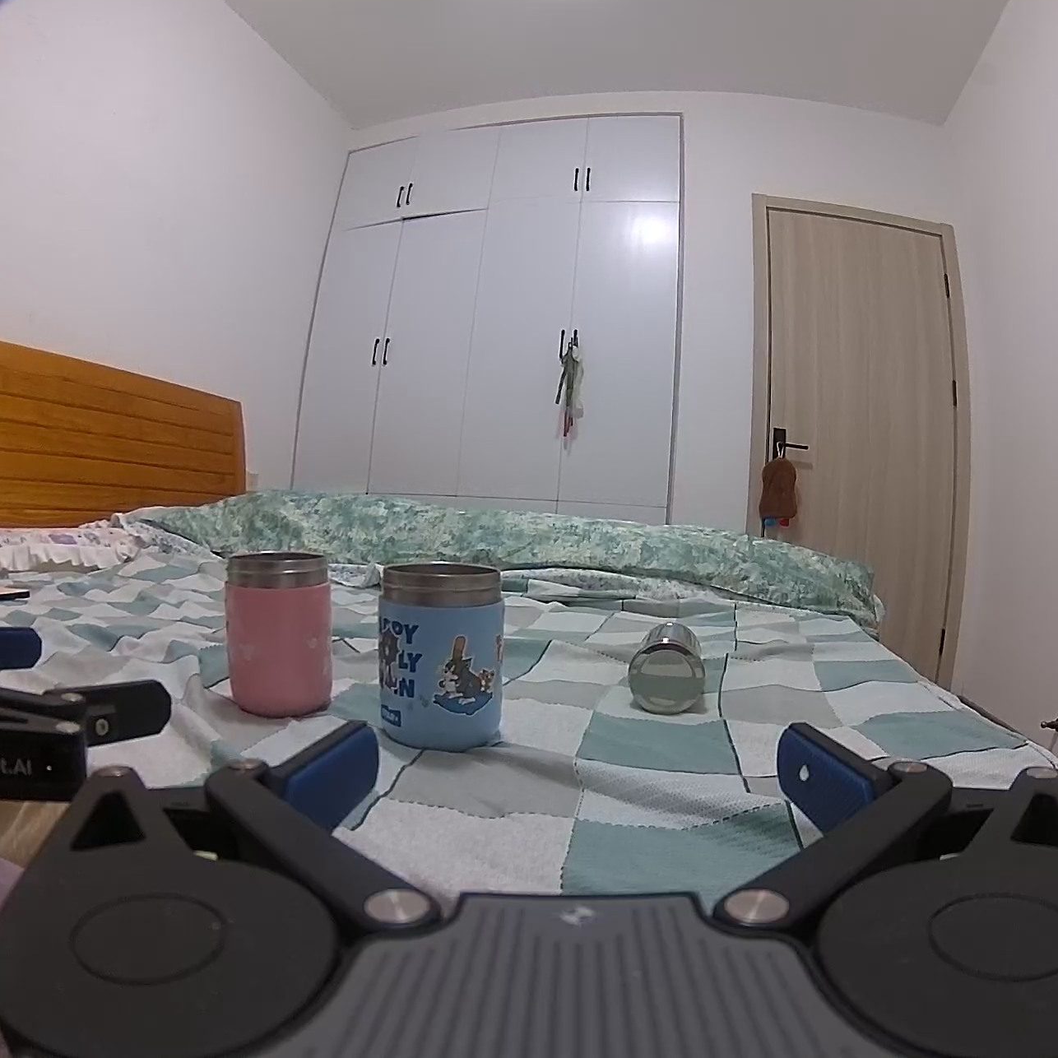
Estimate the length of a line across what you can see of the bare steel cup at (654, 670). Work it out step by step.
Real size ≈ 6.5 cm
Opposite edges: (627, 676), (703, 661)
Apparent size = √((703 - 627)² + (676 - 661)²) = 77 px
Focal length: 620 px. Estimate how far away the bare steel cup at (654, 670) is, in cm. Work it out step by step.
Depth = focal length × real size / apparent size = 620 × 6.5 / 77 = 52.3 cm
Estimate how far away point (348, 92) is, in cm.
221.5
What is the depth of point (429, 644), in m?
0.362
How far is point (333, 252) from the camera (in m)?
2.577
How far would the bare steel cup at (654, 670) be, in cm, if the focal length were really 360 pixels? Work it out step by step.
Depth = focal length × real size / apparent size = 360 × 6.5 / 77 = 30.4 cm
